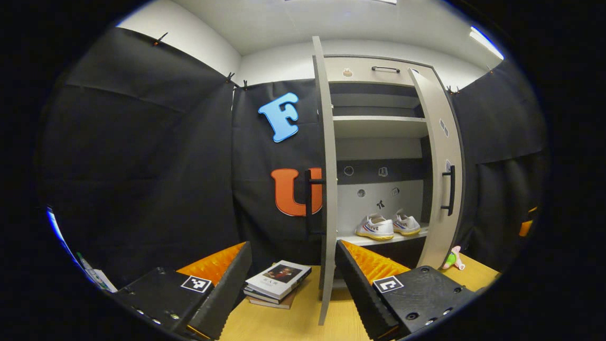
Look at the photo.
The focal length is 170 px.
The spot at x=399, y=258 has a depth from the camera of six hundred sixteen millimetres.
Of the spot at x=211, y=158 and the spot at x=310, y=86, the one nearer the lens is the spot at x=211, y=158.
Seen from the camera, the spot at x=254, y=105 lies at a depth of one thousand three millimetres.
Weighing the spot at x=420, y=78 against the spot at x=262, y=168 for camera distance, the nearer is the spot at x=420, y=78.
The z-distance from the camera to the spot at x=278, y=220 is nine hundred thirty-four millimetres.
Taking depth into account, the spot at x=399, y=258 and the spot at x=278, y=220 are seven hundred five millimetres apart.
